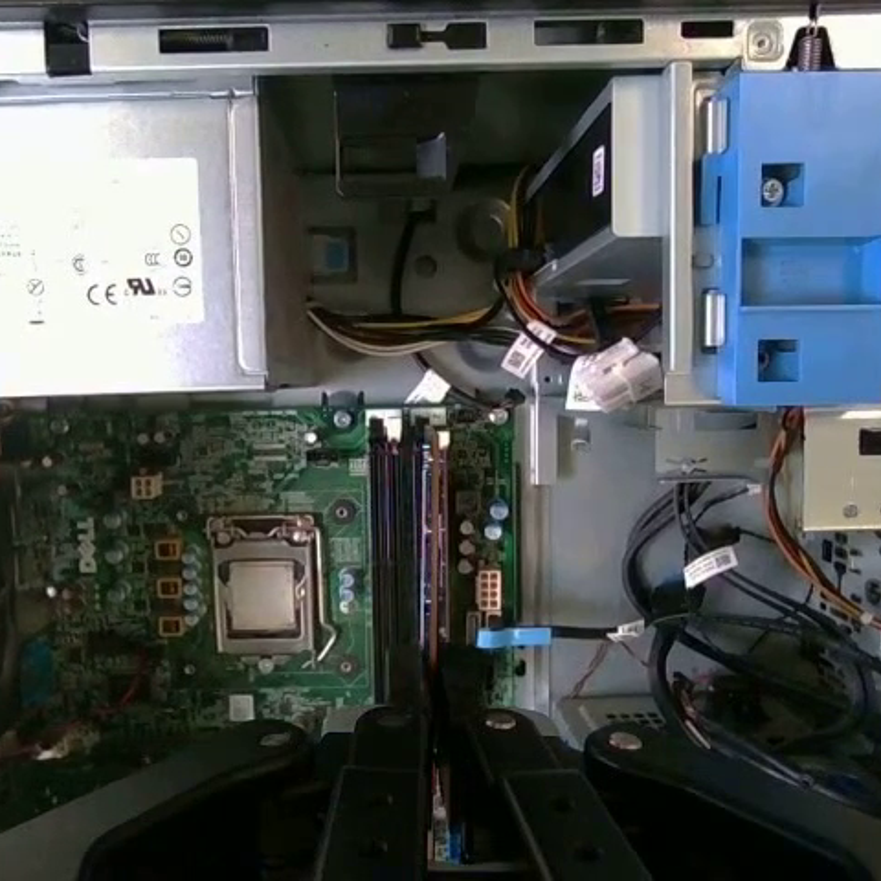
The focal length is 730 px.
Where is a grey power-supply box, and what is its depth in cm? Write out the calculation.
Position in the image: (68, 243)
Opposite edges: (39, 97), (47, 394)
Span in pixels = √((47 - 39)² + (394 - 97)²) = 297 px
Physical span ≈ 7.7 cm
Distance from the camera = focal length · physical span / span in pixels = 730 · 7.7 / 297 = 18.9 cm
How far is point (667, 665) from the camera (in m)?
0.35
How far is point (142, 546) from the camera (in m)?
0.34
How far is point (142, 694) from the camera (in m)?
0.35
